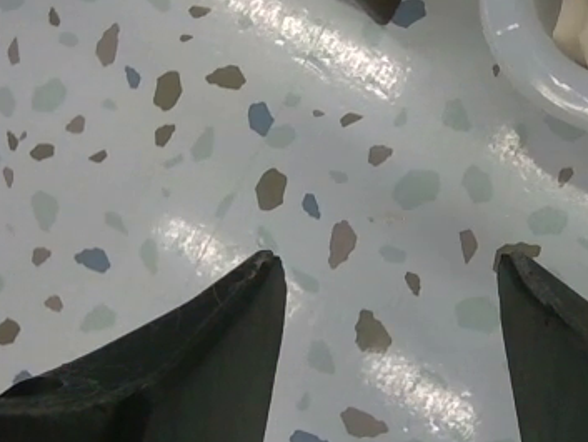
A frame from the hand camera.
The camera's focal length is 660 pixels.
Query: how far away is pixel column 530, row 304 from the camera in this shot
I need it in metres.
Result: 0.111
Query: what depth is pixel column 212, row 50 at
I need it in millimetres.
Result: 312
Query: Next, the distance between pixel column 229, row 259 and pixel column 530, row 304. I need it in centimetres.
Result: 20.8
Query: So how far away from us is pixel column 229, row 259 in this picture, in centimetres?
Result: 30.7
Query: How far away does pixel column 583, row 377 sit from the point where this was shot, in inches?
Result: 3.1
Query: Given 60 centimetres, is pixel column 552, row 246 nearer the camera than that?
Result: Yes.
